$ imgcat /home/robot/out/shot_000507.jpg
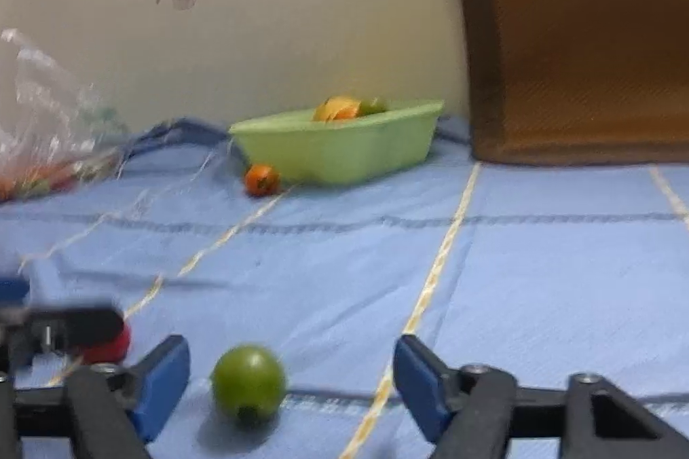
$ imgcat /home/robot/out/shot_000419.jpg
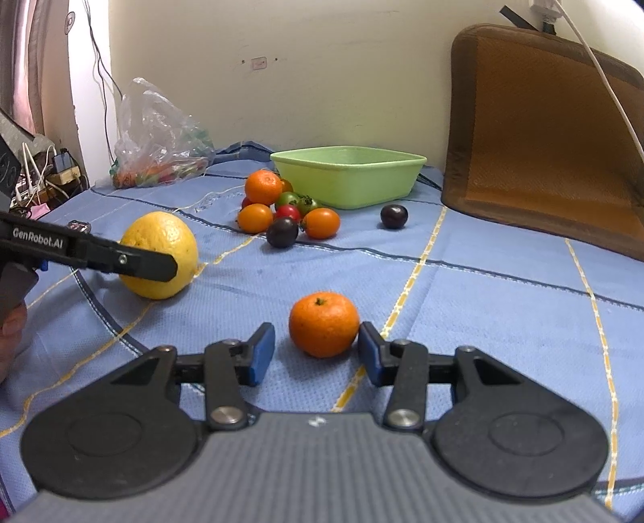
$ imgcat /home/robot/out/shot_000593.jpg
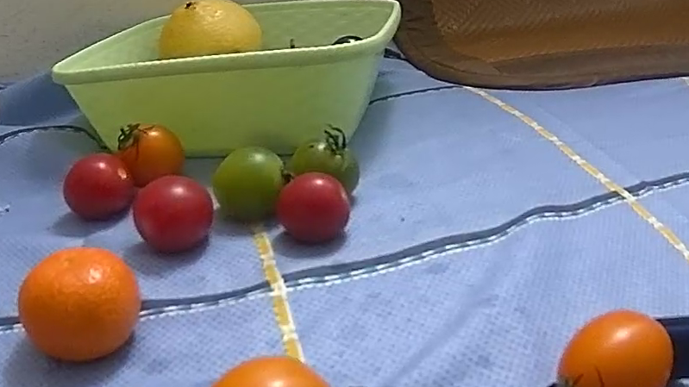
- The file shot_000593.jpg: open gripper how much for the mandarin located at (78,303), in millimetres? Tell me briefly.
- Something like 36 mm.
